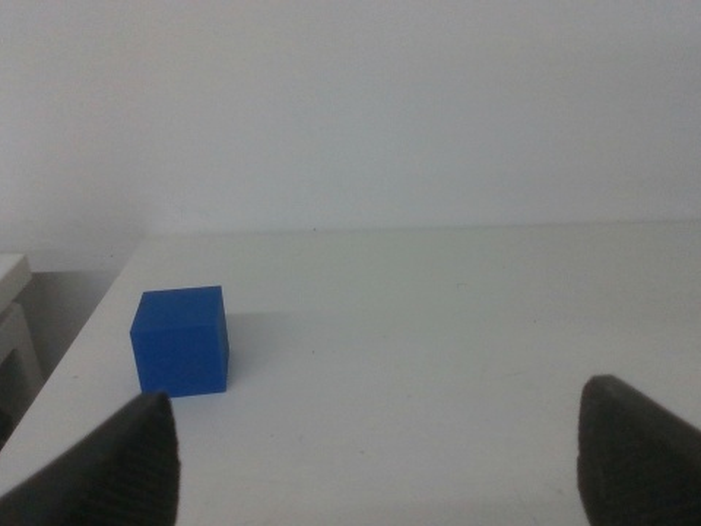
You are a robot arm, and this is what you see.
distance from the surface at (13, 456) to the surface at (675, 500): 39 centimeters
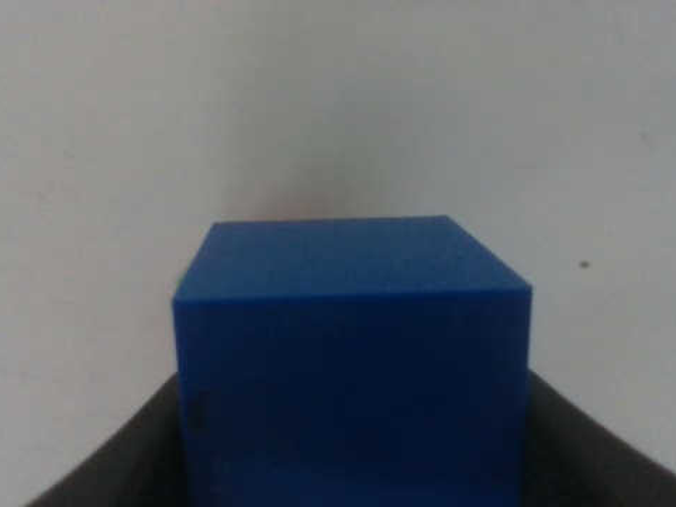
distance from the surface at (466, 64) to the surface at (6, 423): 24 centimeters
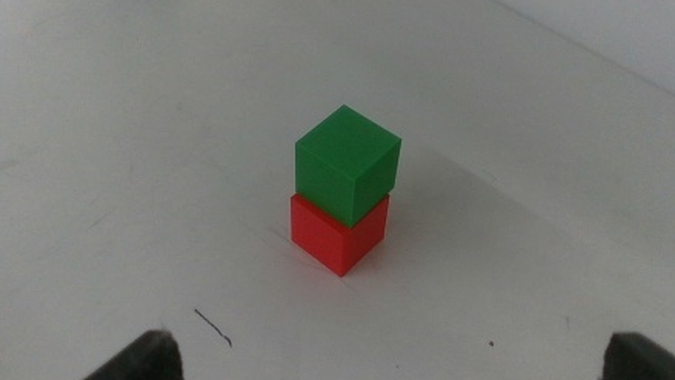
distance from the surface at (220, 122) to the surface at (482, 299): 26 centimeters
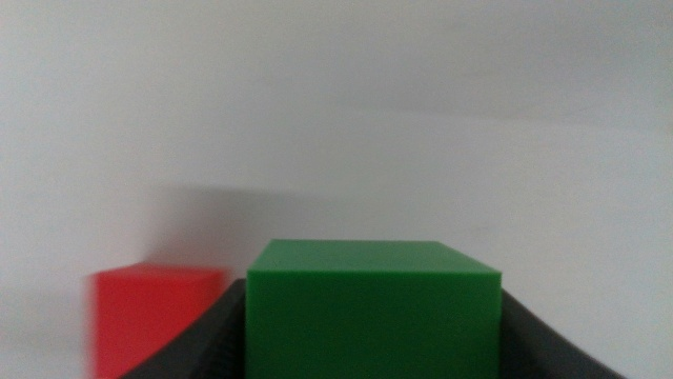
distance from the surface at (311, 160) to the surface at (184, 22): 11 centimeters
